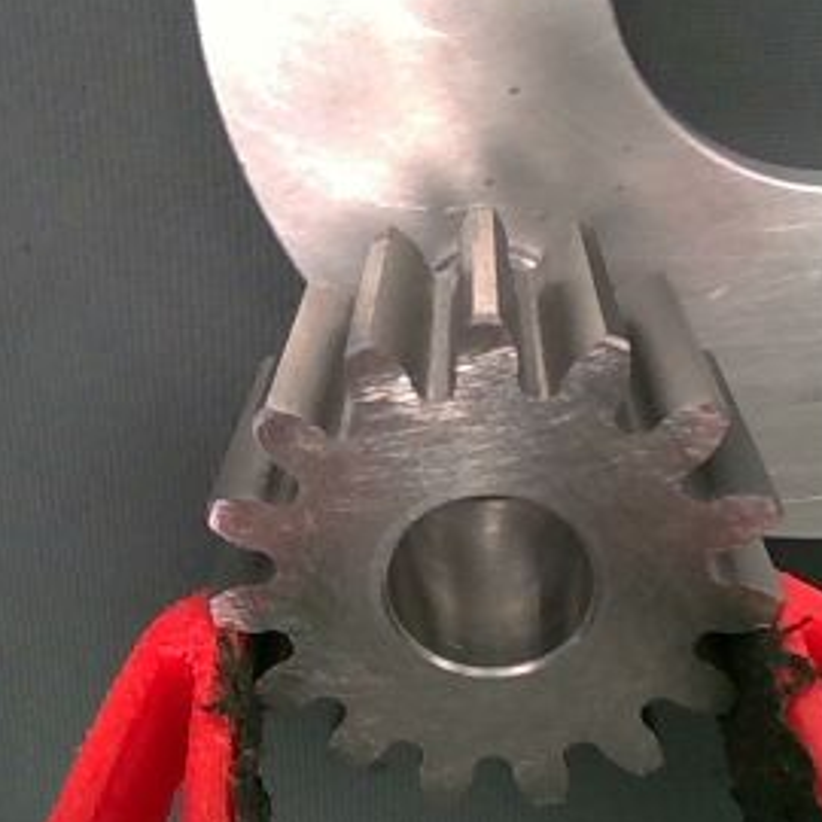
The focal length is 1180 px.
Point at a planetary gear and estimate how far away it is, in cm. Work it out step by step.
Location: (494, 549)
Endpoints: (259, 379), (718, 632)
Apparent span = √((718 - 259)² + (632 - 379)²) = 524 px
Physical span ≈ 3.7 cm
Distance from the camera = focal length × physical span / apparent span = 1180 × 3.7 / 524 = 8.3 cm
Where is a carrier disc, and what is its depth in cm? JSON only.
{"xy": [406, 65], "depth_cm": 12.4}
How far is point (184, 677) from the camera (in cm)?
8.4
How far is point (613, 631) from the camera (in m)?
0.08
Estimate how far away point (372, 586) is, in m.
0.08
